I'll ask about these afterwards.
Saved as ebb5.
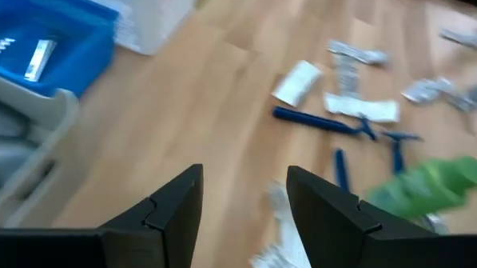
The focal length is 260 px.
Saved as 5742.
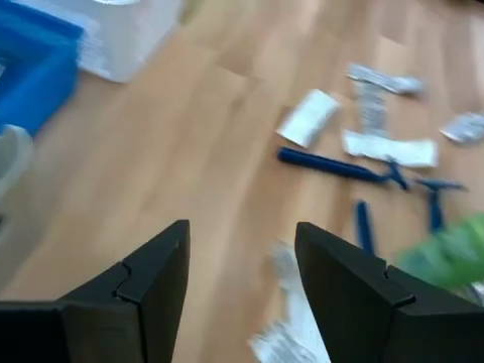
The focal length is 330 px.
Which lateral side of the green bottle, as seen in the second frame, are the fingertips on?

left

